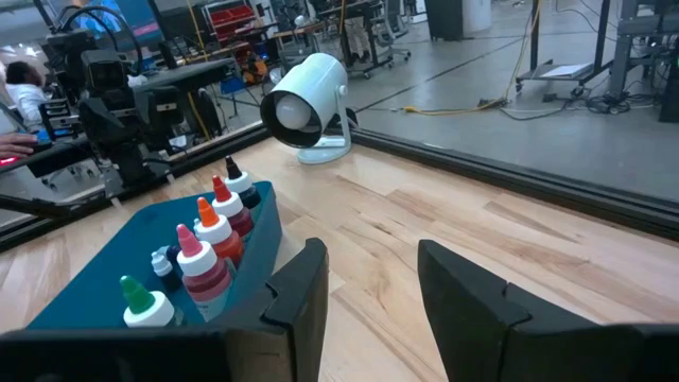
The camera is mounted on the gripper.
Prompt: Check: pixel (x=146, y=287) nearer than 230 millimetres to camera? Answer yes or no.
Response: No

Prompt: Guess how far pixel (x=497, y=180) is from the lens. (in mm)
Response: That's 432 millimetres.

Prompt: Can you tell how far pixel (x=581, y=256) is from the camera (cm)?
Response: 30.8 centimetres or so.

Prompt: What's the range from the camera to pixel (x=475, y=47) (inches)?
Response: Close to 166.2 inches.

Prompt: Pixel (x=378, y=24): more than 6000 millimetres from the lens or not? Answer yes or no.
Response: No

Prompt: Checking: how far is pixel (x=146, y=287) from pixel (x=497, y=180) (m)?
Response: They're about 0.444 metres apart.

